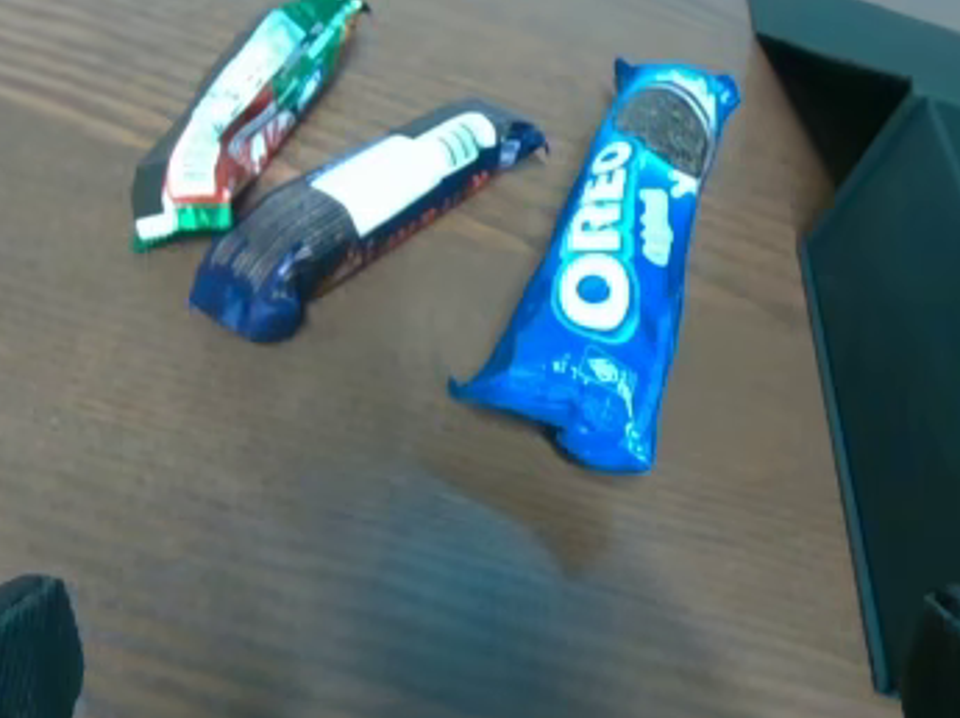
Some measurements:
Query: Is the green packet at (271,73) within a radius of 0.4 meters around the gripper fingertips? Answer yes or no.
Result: yes
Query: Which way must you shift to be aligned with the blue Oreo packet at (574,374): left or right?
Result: right
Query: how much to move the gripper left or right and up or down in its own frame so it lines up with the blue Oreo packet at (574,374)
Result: right: 0.025 meters; down: 0.053 meters
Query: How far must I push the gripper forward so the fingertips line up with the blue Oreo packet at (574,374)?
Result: around 0.145 meters
